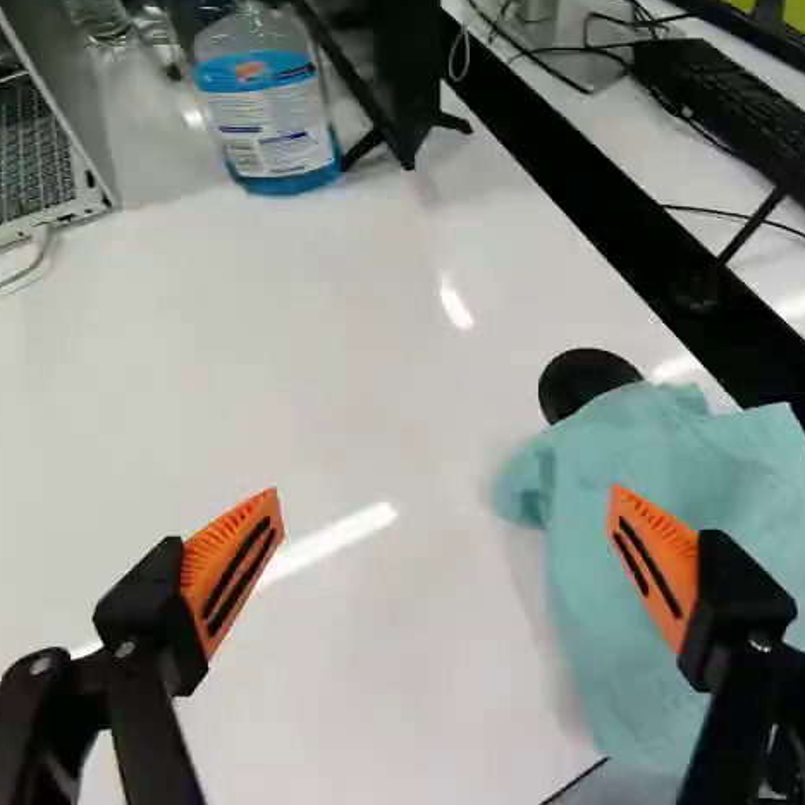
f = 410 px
What's the grasp width for the spray bottle near (269, 107), in cm?
A gripper closing on the spray bottle near (269, 107) needs an opening of about 9.5 cm.
So which is further, the open laptop near (33, 153) or the spray bottle near (269, 107)?
Between the open laptop near (33, 153) and the spray bottle near (269, 107), the more distant from the lens is the open laptop.
